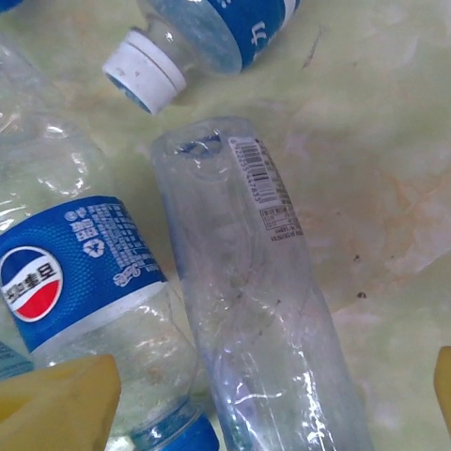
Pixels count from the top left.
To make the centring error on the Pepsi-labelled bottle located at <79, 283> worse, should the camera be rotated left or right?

right

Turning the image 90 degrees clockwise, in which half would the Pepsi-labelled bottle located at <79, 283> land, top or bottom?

top

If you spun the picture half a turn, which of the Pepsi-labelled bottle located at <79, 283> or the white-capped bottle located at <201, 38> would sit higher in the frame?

the Pepsi-labelled bottle

